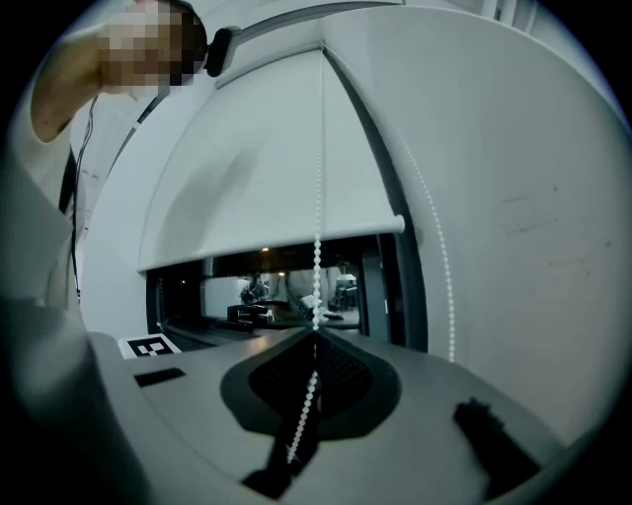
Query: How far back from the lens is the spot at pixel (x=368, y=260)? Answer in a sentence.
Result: From where the picture was taken, the spot at pixel (x=368, y=260) is about 24.4 centimetres away.
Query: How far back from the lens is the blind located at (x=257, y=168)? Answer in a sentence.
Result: The distance between the lens and the blind located at (x=257, y=168) is 26.6 centimetres.
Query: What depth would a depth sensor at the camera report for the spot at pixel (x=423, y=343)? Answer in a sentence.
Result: In this image, the depth of the spot at pixel (x=423, y=343) is roughly 16.8 centimetres.
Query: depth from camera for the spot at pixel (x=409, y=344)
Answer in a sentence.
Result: The distance between the camera and the spot at pixel (x=409, y=344) comes out to 17.3 centimetres.
